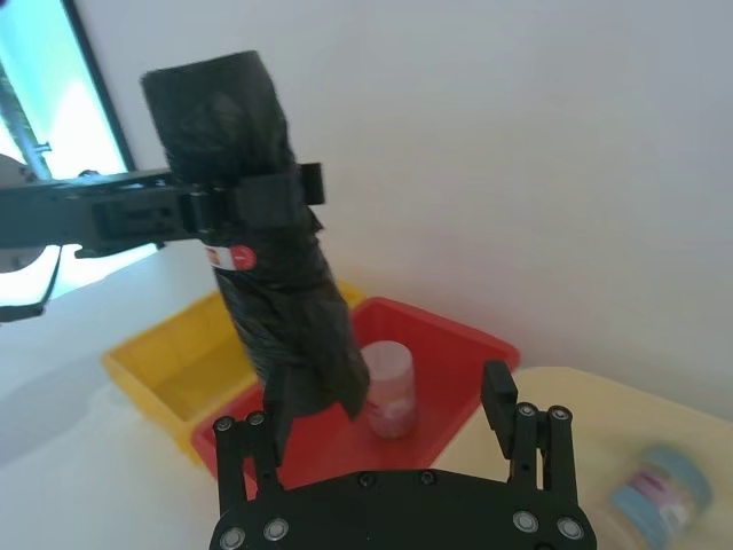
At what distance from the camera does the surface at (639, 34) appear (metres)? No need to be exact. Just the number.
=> 0.29
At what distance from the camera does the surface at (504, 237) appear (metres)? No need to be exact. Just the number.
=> 0.42
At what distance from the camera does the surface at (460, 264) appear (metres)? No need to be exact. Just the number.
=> 0.47
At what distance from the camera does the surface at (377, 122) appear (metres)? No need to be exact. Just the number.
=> 0.46
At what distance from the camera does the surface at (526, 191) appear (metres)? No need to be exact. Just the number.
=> 0.39
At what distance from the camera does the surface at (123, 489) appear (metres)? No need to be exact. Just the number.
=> 0.40
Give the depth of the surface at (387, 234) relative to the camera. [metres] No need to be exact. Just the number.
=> 0.51
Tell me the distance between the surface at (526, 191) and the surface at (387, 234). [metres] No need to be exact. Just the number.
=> 0.17
